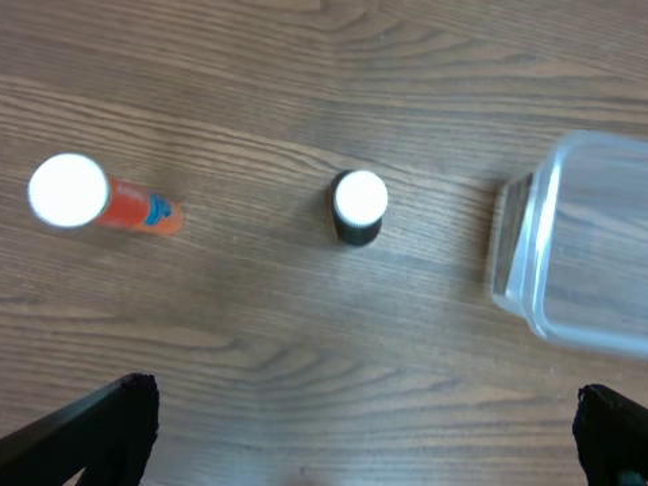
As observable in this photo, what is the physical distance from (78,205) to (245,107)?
0.174 meters

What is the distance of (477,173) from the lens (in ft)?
1.171

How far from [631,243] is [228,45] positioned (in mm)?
377

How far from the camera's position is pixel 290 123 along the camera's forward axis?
359 mm

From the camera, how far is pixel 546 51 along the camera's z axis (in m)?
0.361

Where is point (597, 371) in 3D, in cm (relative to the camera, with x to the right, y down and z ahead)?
(23.2, 11.0, 35.0)

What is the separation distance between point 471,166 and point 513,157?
0.038m

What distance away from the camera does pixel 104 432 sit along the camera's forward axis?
3.16 inches

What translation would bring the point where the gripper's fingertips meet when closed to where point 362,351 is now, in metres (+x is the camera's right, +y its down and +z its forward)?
(0.024, 0.053, 0.257)

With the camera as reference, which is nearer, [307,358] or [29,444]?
[29,444]

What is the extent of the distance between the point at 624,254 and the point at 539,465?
193mm

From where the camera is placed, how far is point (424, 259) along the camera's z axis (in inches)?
13.94

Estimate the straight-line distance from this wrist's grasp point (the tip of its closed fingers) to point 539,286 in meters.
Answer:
0.211

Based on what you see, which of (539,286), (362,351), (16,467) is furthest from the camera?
(362,351)

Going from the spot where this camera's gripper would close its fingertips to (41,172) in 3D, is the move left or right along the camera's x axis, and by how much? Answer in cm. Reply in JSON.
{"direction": "left", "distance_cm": 14.2}

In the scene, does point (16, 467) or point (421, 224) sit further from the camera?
point (421, 224)

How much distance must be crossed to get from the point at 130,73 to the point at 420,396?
1.139 feet

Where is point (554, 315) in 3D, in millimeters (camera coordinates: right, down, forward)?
(194, 61, 352)

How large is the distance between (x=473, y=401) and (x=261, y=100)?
0.984 feet

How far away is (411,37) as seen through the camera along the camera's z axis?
0.362 m

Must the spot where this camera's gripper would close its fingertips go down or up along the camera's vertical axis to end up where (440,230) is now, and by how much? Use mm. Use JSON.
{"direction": "up", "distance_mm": 45}

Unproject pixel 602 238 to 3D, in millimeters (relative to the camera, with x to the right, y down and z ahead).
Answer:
(240, -4, 354)

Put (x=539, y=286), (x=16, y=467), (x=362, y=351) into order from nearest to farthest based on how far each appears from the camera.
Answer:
(x=16, y=467), (x=539, y=286), (x=362, y=351)

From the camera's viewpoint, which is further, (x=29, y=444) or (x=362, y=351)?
(x=362, y=351)

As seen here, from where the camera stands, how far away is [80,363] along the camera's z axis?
353 millimetres

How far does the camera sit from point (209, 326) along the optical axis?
1.158 ft

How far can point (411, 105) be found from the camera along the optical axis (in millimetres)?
359
